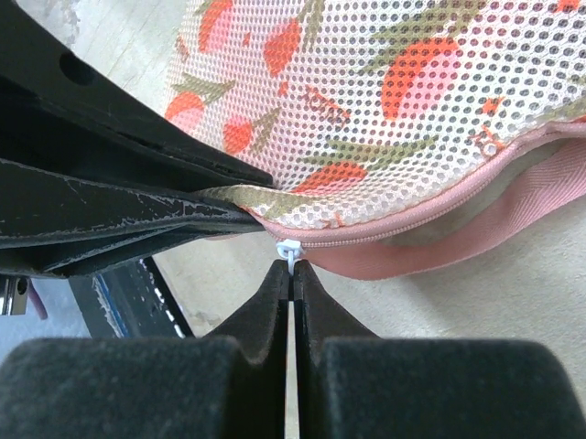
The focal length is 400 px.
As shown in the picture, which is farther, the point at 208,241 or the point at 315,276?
the point at 208,241

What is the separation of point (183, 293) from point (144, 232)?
0.159 metres

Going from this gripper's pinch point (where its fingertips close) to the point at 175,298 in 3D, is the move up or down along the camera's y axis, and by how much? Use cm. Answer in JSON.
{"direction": "down", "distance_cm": 3.8}

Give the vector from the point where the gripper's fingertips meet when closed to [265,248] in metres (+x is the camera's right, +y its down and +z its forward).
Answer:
(-0.015, -0.002, 0.074)

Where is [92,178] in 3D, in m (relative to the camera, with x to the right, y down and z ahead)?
(-0.065, -0.013, 0.127)

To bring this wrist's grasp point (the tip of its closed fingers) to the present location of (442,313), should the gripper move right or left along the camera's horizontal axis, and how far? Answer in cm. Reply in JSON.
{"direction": "right", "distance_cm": 6.2}

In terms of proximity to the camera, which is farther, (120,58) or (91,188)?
(120,58)

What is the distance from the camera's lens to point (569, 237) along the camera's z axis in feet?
0.439

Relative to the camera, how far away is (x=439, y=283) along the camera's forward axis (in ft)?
0.534

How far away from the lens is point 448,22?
0.403 feet

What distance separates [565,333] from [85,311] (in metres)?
0.358

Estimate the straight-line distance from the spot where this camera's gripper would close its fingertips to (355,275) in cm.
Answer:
3.4

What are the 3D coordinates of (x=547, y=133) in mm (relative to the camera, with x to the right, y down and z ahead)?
(75, -26, 115)

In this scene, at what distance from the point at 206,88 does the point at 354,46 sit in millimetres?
76

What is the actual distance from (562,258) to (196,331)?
21.6cm

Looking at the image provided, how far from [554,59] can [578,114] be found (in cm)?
1.7

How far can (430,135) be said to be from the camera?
12.6cm

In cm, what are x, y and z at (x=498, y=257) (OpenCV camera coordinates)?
(7.8, 1.4, 14.8)

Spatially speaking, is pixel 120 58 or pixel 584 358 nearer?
pixel 584 358

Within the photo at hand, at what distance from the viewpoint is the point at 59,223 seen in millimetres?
92

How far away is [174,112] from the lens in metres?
0.193

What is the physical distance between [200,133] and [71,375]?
0.158m

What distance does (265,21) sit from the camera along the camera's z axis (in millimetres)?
161

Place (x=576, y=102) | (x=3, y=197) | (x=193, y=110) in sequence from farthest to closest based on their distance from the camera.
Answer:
(x=193, y=110) → (x=576, y=102) → (x=3, y=197)

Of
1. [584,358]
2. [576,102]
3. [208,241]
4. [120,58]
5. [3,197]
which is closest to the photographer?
[3,197]

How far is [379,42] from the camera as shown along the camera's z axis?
0.439 feet

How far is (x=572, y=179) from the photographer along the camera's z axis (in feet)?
0.421
